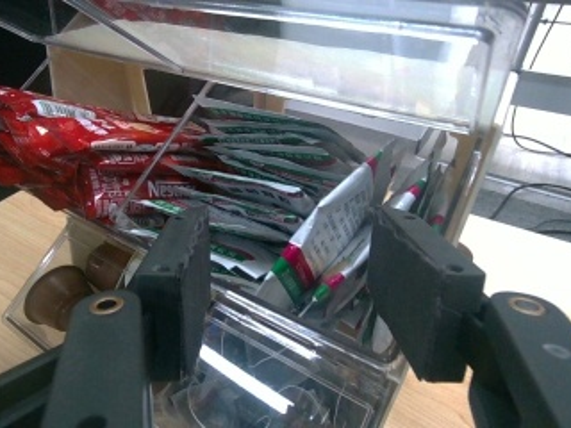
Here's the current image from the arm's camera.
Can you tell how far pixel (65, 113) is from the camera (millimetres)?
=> 184mm
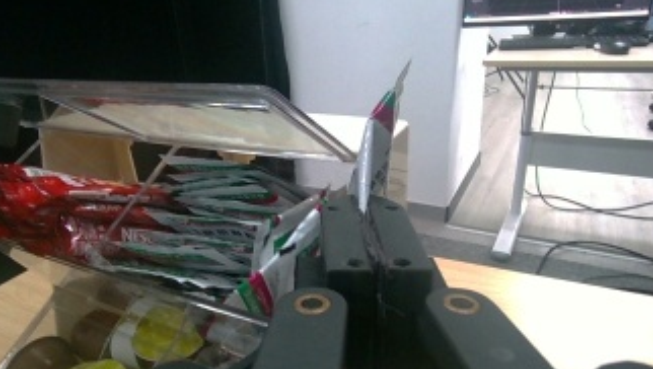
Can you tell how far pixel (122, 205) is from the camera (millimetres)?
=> 252mm
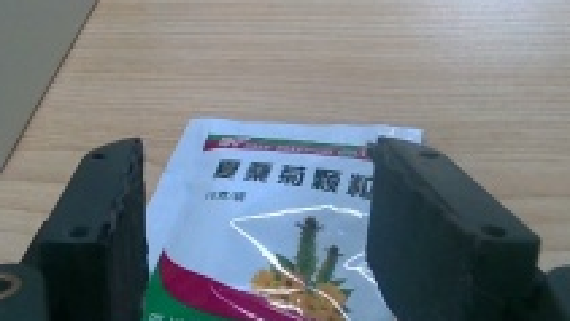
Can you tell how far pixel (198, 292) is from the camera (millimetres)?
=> 140mm
